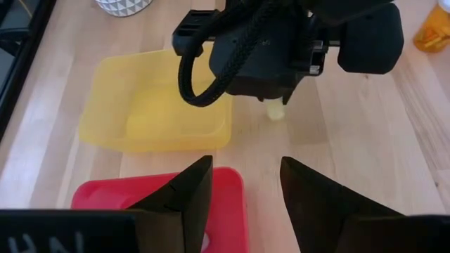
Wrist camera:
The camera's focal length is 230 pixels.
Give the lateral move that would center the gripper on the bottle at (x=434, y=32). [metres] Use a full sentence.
The arm's lateral step to align the jaws with the bottle at (x=434, y=32) is 0.243 metres right.
